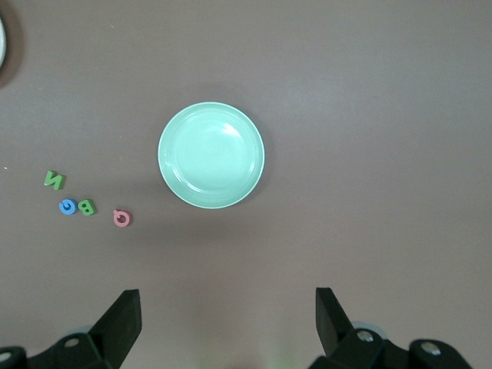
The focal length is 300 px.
How far sideways must you move the gripper to be aligned with the mint plate near column 211, row 156? Report lengths in meters.
Answer: Left by 0.054 m
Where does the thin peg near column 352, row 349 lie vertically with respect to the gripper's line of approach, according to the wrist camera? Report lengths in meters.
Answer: Thin peg not found
